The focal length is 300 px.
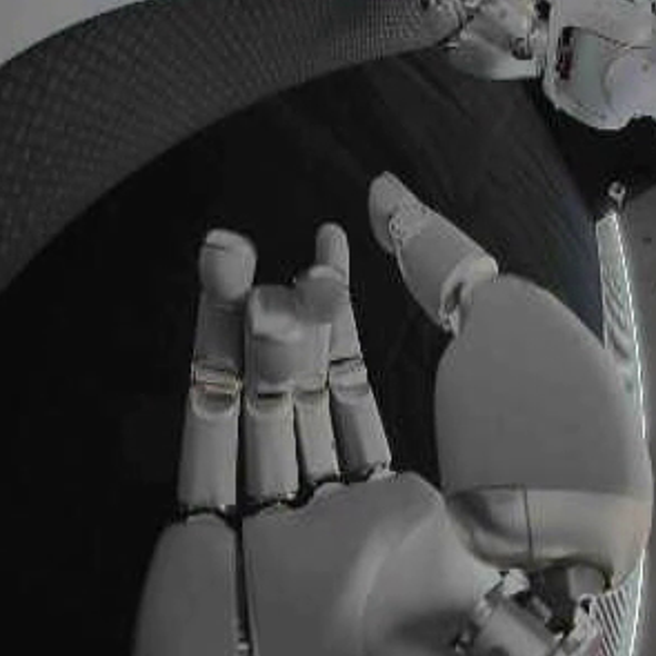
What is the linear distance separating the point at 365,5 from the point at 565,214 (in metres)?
2.085

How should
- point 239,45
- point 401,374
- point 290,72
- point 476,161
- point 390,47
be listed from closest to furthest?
point 239,45 → point 290,72 → point 390,47 → point 401,374 → point 476,161

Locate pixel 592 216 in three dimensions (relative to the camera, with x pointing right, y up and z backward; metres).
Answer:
(2.305, 0.783, -1.868)

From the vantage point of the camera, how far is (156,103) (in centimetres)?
17.4

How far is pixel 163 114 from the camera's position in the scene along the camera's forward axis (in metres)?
0.188

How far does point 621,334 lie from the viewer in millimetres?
1423

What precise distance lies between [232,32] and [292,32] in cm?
7.6

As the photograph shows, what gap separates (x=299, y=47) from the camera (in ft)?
0.826

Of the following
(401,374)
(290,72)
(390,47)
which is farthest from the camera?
(401,374)

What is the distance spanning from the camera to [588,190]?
1.818 metres

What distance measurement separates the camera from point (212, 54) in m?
0.180

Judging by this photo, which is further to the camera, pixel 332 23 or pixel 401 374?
pixel 401 374

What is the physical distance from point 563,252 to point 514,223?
57.1 centimetres

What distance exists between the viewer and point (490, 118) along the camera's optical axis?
4.388 feet

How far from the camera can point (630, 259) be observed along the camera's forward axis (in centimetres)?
150.8

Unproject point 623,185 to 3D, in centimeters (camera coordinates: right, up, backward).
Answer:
(247.6, 97.2, -158.6)

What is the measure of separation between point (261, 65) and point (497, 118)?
5.664 ft

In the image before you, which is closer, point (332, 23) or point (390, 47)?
point (332, 23)

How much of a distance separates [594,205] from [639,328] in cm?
107.9

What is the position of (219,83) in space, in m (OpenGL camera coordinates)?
(-0.098, 0.158, -0.212)

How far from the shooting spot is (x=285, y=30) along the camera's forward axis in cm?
21.5
